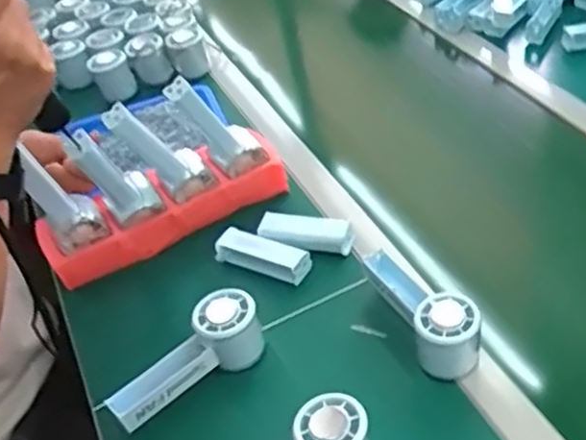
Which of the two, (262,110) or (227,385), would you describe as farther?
(262,110)

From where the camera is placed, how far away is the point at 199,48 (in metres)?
1.094

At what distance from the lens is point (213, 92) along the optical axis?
3.513 feet

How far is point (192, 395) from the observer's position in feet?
2.196

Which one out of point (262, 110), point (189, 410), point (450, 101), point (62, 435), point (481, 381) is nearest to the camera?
point (481, 381)

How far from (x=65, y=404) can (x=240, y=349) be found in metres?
0.249

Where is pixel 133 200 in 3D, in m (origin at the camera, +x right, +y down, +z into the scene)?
(-0.168, -0.020, 0.764)

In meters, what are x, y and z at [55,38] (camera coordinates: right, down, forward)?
(-0.375, -0.289, 1.180)

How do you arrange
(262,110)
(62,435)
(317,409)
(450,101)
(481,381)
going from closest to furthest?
(317,409) < (481,381) < (62,435) < (262,110) < (450,101)

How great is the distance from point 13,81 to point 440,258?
56.23 inches

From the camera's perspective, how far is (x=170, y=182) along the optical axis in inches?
32.03

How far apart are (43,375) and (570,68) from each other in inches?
32.85

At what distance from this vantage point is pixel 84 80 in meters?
1.124

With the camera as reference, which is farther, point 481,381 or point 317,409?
point 481,381

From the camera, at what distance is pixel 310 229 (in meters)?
0.756

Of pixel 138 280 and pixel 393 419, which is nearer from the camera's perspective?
pixel 393 419

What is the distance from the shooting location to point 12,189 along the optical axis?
0.595 metres

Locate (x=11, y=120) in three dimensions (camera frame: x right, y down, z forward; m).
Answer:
(-0.230, -0.081, 0.610)

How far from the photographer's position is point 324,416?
532 mm

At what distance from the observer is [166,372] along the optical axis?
62.9 cm

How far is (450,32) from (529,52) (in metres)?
0.146

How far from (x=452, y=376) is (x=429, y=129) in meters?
1.227

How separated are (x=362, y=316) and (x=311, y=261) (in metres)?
0.083
